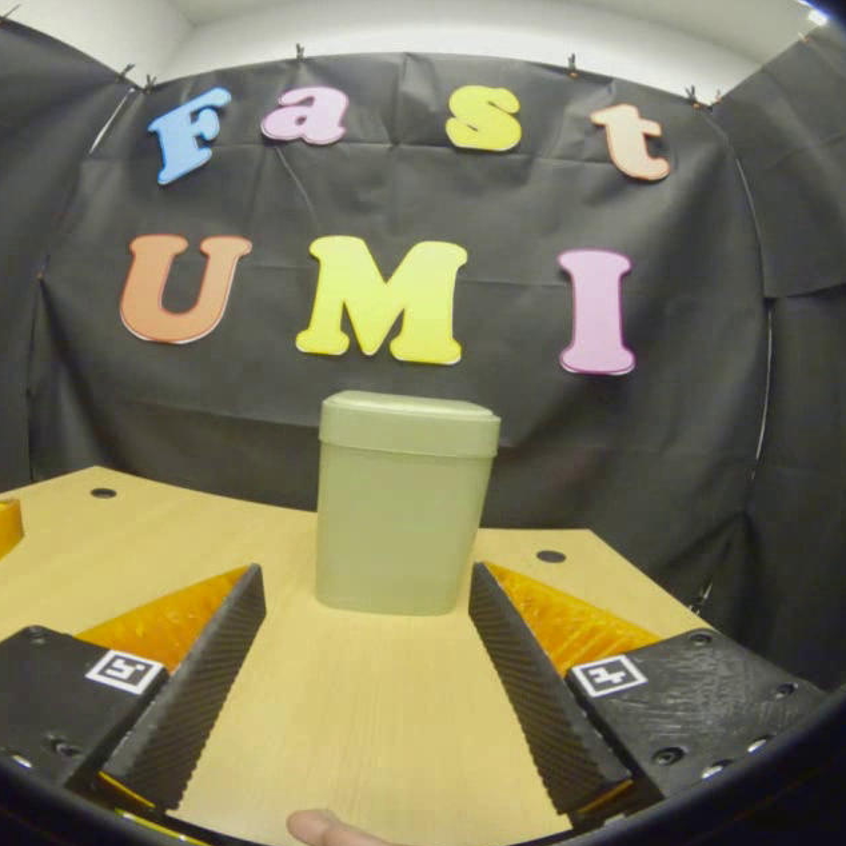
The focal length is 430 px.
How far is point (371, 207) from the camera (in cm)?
90.9
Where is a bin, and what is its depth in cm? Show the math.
Location: (403, 502)
Opposite edges: (317, 497), (481, 514)
Apparent size = sqrt((481 - 317)^2 + (514 - 497)^2) = 165 px
Physical size: about 18.4 cm
Distance = focal length * physical size / apparent size = 430 * 18.4 / 165 = 48.0 cm
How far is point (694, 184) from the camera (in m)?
0.732
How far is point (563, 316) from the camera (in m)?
0.819
